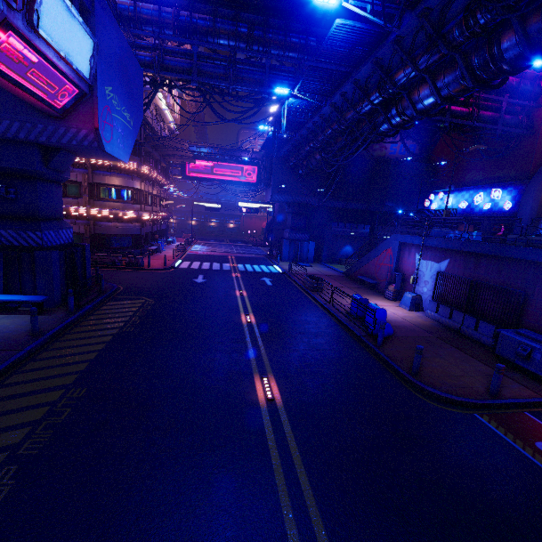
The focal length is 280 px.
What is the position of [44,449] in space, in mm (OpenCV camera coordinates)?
(-4780, 3773, 5873)

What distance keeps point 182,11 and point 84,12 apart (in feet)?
36.3

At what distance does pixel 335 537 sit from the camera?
4.71 m

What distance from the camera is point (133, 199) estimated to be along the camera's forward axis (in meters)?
29.7

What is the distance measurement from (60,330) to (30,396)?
4.55m

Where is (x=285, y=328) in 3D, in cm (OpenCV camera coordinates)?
(69, 283, 1381)

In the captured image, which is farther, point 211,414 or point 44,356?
point 44,356

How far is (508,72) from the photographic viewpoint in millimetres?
9651

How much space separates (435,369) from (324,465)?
21.8ft

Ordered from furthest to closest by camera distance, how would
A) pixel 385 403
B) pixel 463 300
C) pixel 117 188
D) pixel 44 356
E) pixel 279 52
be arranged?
1. pixel 117 188
2. pixel 279 52
3. pixel 463 300
4. pixel 44 356
5. pixel 385 403

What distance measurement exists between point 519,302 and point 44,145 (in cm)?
2240

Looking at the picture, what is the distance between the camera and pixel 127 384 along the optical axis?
27.5 ft

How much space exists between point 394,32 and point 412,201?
28912mm

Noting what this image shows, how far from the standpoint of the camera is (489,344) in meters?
13.2

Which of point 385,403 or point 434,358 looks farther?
point 434,358

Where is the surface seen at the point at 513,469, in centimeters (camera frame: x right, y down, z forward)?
(551, 453, 647)

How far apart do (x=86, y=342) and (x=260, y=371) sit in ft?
22.2

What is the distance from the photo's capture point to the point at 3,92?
37.0 feet

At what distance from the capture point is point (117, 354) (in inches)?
394

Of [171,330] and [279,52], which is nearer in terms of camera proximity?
[171,330]

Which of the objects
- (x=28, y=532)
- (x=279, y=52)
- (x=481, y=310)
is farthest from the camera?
(x=279, y=52)

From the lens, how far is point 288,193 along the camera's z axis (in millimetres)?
33762

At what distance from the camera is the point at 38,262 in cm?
1293
